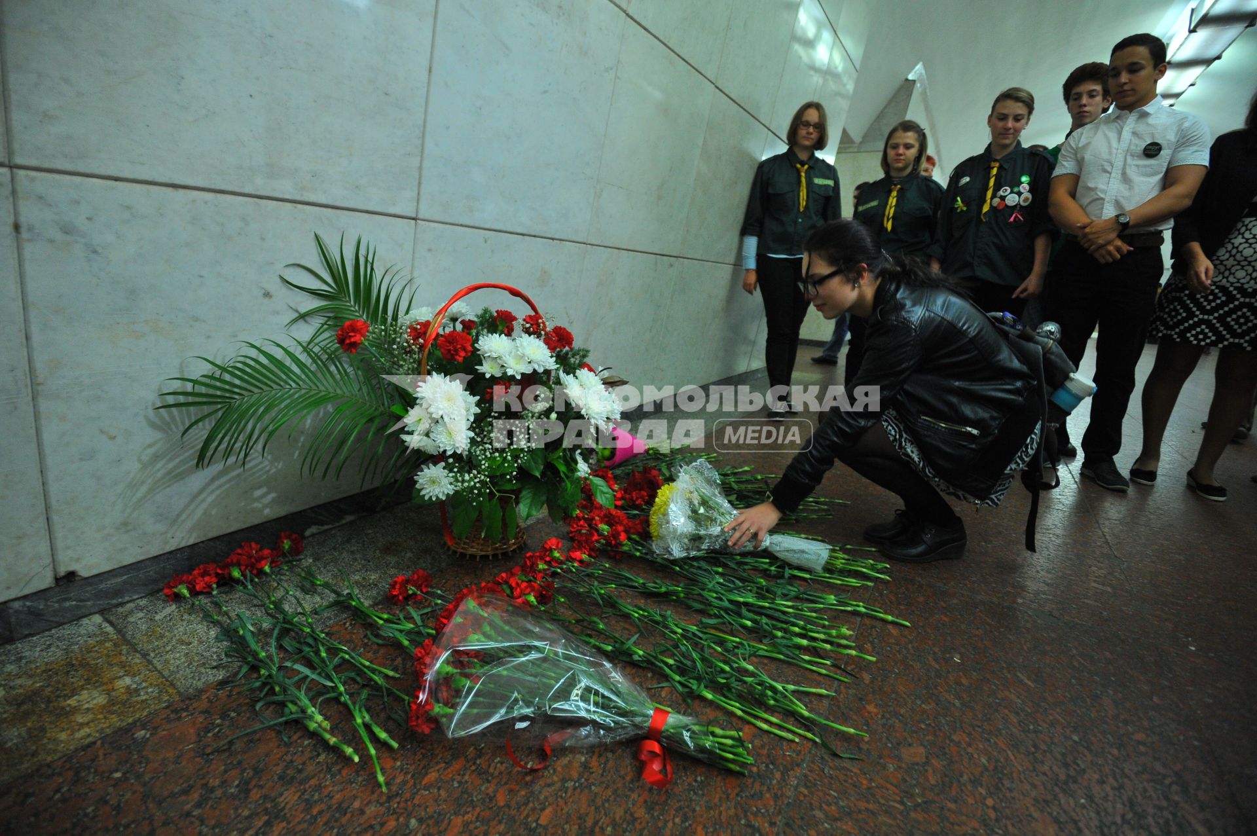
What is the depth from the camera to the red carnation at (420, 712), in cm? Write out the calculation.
Opposite edges: (418, 696), (418, 732)
Real span parallel to the image plane ≈ 6.2 cm
Apparent span = 732 − 696 = 36 px
Focal length ≈ 600 px
Depth = focal length × real span / apparent span = 600 × 6.2 / 36 = 103.3 cm
